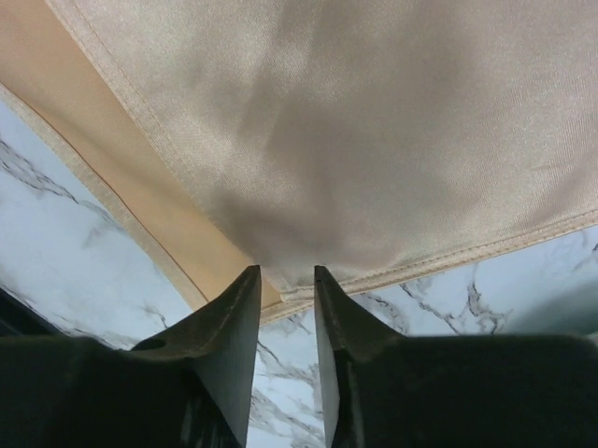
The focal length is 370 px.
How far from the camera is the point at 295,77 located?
4.57 inches

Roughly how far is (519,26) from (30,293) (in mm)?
238

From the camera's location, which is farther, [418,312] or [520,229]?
[418,312]

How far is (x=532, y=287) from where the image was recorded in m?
0.158

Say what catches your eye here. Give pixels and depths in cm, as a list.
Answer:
- hem [411,267]: 15.7 cm

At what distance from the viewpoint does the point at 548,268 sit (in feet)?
0.499

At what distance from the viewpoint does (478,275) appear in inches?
6.19

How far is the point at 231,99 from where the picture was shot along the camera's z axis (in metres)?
0.122

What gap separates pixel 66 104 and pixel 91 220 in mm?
51

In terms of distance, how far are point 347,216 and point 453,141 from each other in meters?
0.047

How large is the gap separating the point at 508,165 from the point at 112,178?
0.148 metres

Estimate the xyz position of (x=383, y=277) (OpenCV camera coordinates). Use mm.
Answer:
(36, 23, 161)

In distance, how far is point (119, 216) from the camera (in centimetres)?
15.4

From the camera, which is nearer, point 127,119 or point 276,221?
point 127,119

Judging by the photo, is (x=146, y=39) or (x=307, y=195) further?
(x=307, y=195)

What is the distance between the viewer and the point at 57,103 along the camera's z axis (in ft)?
0.417

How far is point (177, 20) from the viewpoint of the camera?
10.9 centimetres

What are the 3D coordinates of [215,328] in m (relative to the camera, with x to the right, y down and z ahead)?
(-0.020, 0.024, 0.084)
